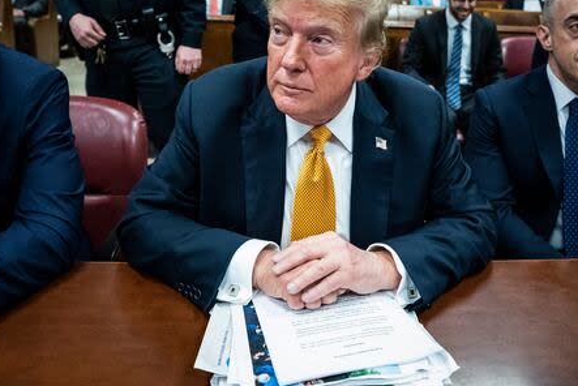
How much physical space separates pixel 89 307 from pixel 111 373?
21 centimetres

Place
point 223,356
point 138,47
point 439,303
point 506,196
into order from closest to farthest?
point 223,356 → point 439,303 → point 506,196 → point 138,47

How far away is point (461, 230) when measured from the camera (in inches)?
51.1

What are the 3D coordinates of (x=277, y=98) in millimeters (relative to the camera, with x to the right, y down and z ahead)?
(-26, -206, 1268)

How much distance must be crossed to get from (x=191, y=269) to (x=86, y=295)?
202mm

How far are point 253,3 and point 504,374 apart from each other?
2895 mm

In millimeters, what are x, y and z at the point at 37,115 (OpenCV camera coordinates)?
(-582, -180, 1323)

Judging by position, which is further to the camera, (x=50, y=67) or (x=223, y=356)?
(x=50, y=67)

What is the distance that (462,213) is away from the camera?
1386 millimetres

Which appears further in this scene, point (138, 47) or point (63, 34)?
point (63, 34)

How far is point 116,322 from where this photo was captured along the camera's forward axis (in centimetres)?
103

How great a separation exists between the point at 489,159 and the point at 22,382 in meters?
1.53

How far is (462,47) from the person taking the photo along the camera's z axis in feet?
13.3

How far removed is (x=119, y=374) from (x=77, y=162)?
0.64 metres

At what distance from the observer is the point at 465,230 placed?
1.30 meters

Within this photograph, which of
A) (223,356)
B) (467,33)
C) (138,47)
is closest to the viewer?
(223,356)

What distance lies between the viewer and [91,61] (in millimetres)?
2758

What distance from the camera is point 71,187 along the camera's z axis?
4.31 ft

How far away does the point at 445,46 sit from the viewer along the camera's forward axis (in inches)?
158

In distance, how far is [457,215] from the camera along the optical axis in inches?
54.6

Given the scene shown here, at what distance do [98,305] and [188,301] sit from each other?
165mm

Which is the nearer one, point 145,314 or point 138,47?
point 145,314

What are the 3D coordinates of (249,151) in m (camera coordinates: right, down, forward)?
(-0.09, -0.09, 1.33)
